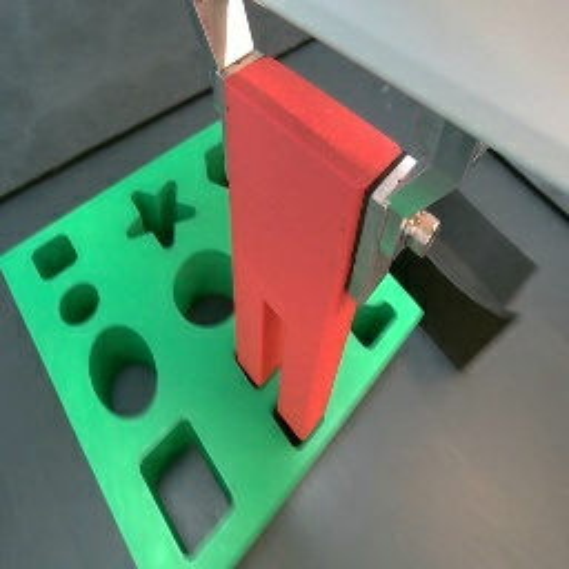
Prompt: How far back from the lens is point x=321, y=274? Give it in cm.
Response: 13.3 cm.

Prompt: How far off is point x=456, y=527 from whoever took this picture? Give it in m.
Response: 0.256 m.

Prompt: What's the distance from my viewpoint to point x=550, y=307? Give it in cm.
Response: 34.8 cm.

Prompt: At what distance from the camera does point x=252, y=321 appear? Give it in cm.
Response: 19.7 cm.

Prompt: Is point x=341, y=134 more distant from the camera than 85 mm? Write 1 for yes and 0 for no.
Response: 1

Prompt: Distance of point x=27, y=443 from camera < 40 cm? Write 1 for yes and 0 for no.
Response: 1

